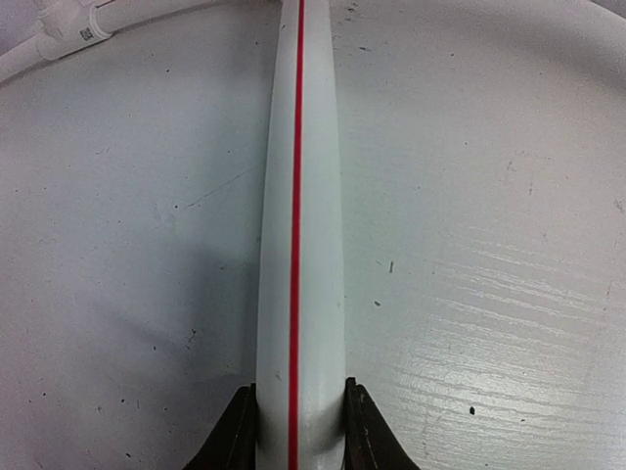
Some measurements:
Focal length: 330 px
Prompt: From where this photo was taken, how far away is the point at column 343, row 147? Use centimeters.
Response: Roughly 12.8 cm.

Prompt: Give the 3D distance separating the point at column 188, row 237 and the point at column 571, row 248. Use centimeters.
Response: Around 15.0 cm.

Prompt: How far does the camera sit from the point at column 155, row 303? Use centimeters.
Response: The point at column 155, row 303 sits about 11.4 cm away.

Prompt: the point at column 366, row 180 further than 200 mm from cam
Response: Nope.

